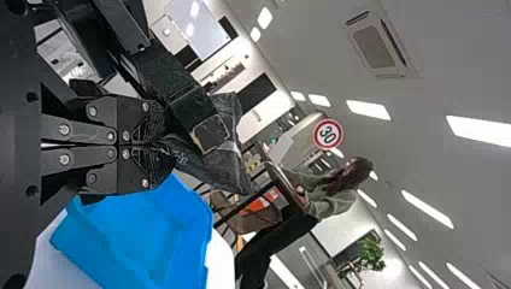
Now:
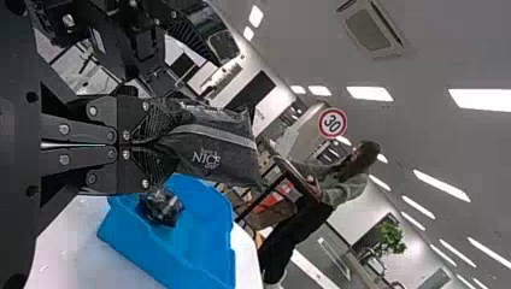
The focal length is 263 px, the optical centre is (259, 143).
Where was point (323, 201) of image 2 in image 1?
[309, 213]
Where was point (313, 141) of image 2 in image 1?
[307, 149]
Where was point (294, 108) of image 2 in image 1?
[292, 114]
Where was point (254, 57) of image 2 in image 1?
[258, 58]
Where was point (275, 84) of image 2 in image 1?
[276, 88]
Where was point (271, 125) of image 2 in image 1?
[267, 128]
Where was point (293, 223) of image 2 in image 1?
[276, 232]
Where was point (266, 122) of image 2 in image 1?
[263, 124]
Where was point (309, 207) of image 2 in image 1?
[294, 217]
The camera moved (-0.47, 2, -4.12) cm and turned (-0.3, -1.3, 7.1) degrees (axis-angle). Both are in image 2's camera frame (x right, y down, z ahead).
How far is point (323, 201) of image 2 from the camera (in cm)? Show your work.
In image 1: (309, 213)
Lens distortion: small
With the camera's turn undone = (309, 213) rotated by (0.3, 1.3, -7.1) degrees = (323, 205)
Parallax in y = 205 - 201 = 4 px, too small to triangulate
Depth ≈ 193.6 cm
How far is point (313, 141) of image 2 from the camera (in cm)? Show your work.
In image 1: (307, 149)
Lens distortion: small
With the camera's turn undone = (307, 149) rotated by (0.3, 1.3, -7.1) degrees = (313, 141)
Parallax in x = 313 - 313 = 0 px, too small to triangulate
Depth ≈ 554.9 cm
